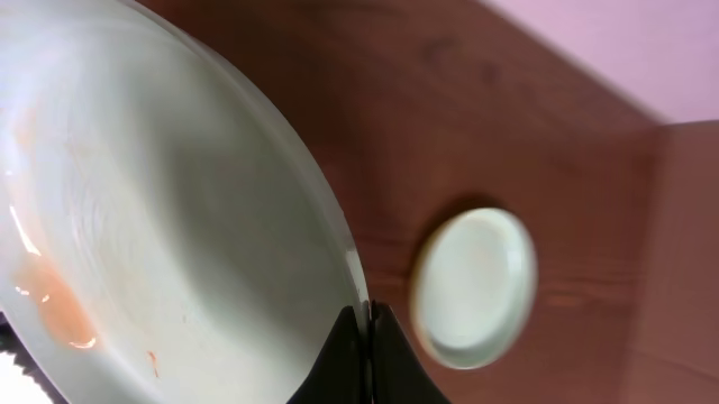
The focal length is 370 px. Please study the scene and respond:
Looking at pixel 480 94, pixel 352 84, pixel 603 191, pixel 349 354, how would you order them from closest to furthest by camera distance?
1. pixel 349 354
2. pixel 352 84
3. pixel 480 94
4. pixel 603 191

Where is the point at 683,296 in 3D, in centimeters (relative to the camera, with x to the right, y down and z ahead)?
(54.0, 15.9, 59.6)

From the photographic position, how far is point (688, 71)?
1.601 feet

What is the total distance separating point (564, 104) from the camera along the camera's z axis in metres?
0.53

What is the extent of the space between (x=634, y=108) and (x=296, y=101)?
0.61 metres

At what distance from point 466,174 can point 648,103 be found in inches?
15.97

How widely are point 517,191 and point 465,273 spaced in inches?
5.43

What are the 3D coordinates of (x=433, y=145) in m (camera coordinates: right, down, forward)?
(0.087, -0.063, 0.415)

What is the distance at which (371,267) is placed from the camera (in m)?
0.38

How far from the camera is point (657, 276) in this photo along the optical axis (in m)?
0.63

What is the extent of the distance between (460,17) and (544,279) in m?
0.38

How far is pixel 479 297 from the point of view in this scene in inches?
17.91

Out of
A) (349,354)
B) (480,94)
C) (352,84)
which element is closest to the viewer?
(349,354)

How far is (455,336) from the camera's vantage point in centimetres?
43.9

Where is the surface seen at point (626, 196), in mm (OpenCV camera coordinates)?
(466, -6, 622)

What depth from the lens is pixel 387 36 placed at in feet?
1.24

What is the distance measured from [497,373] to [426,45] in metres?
0.42

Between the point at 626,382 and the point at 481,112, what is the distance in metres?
0.58

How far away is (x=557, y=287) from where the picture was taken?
0.54 metres

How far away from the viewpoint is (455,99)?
1.405ft

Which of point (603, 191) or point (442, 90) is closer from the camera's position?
point (442, 90)

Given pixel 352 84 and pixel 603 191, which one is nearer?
pixel 352 84
